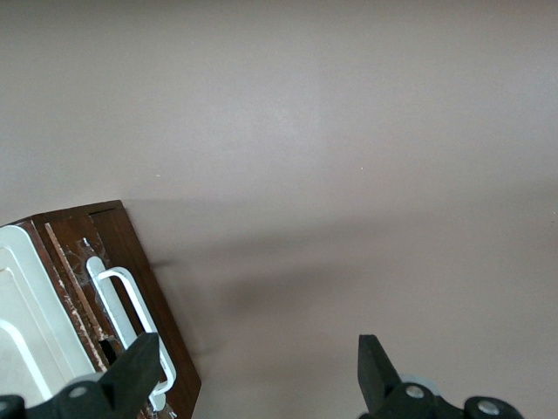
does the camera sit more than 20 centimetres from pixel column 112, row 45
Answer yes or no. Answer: Yes.
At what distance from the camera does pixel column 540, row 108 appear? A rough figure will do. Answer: That's 56 centimetres.
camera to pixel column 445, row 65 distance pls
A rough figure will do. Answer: 54 centimetres, roughly.
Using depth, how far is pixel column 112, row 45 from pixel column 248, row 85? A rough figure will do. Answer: I get 22 centimetres.
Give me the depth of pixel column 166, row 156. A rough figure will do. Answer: The camera is 55 centimetres from pixel column 166, row 156.
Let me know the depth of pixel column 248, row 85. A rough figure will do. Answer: 53 centimetres.
